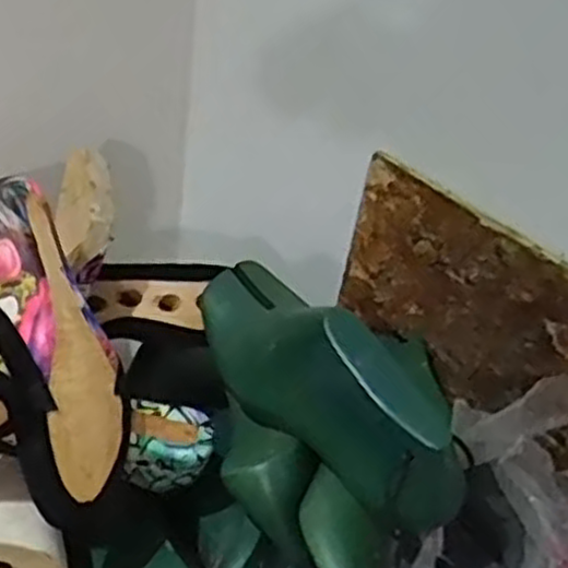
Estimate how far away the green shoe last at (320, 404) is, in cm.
53.3
